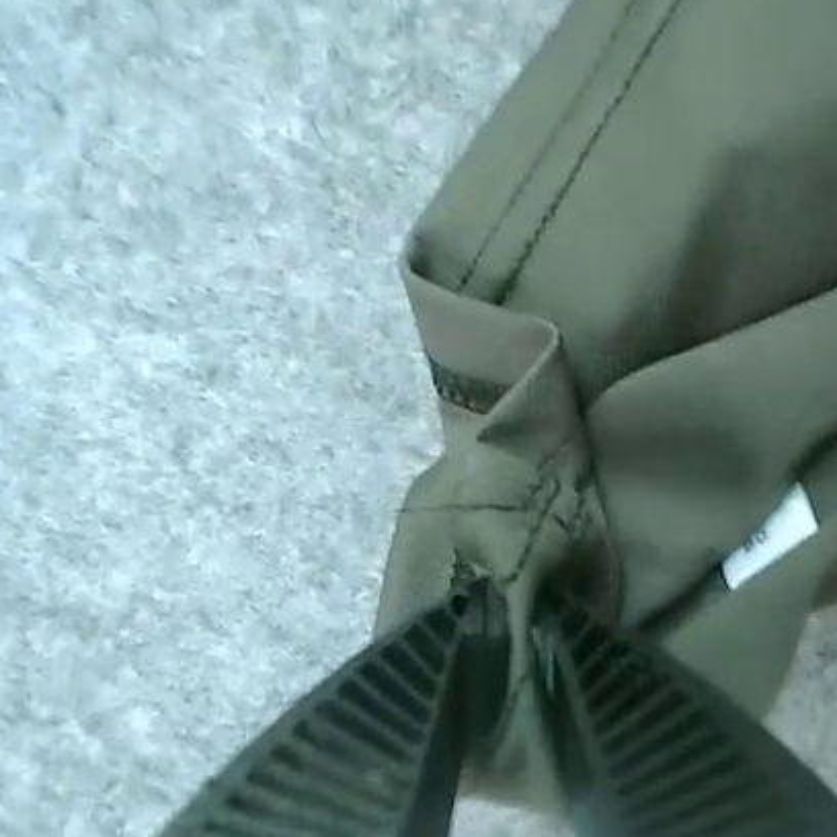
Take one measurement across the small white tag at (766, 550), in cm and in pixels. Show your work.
Actual size ≈ 1.8 cm
Edges: (730, 590), (809, 504)
Size in pixels = √((809 − 730)² + (590 − 504)²) = 117 px
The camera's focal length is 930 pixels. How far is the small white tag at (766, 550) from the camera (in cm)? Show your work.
Depth = focal length × actual size ÷ size in pixels = 930 × 1.8 ÷ 117 = 14.3 cm
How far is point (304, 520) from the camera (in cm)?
16.0
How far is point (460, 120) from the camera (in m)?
0.138
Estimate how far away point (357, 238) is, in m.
0.143
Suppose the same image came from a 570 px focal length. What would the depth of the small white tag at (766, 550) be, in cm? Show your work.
Depth = focal length × actual size ÷ size in pixels = 570 × 1.8 ÷ 117 = 8.8 cm
